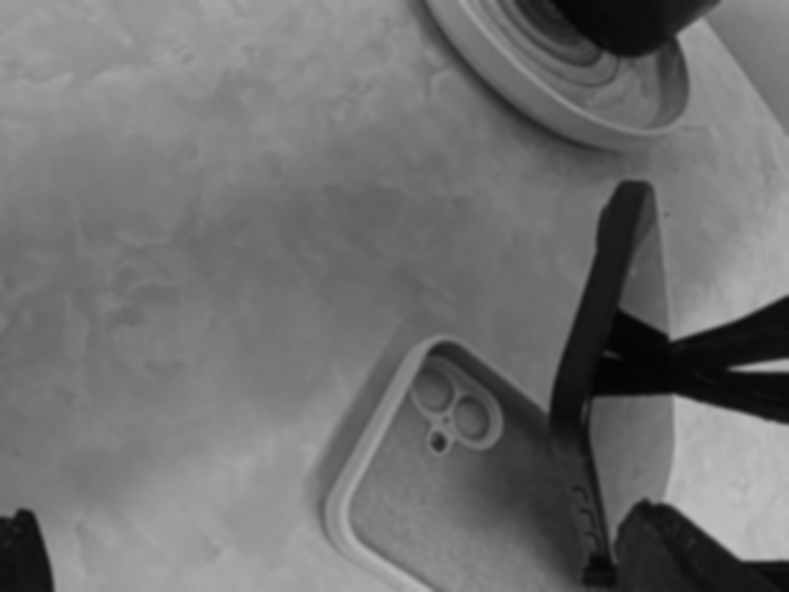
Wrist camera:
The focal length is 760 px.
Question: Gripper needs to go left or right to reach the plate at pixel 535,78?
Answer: right

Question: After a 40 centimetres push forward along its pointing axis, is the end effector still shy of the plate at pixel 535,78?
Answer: nope

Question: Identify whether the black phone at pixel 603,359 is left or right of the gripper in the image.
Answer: right

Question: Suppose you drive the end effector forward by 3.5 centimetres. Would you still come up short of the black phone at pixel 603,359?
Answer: yep

